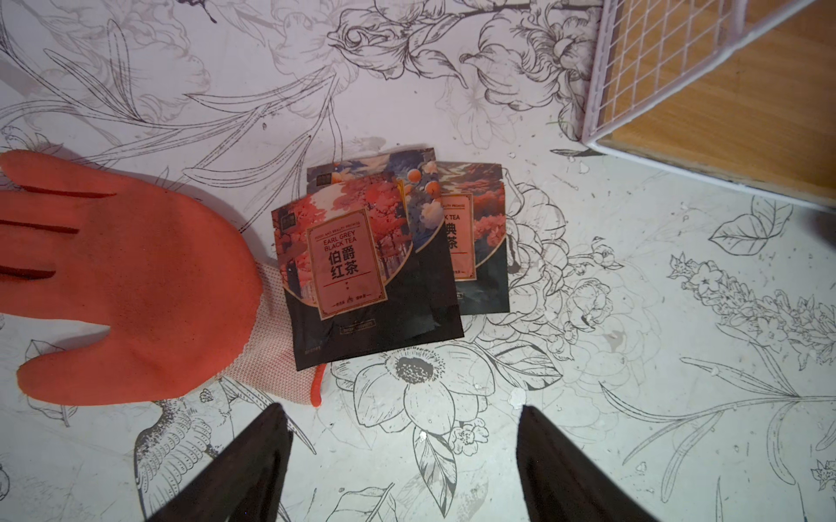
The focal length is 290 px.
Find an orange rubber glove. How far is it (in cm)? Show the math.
Pixel: (126, 280)
Edge pixels: (131, 177), (131, 402)
Size in the image = 402 - 177 = 225 px
True size ≈ 11.8 cm
Depth = focal length × true size / size in the image = 290 × 11.8 / 225 = 15.2 cm
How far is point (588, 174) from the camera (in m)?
0.189
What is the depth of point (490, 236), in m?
0.182
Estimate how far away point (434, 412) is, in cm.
17.7
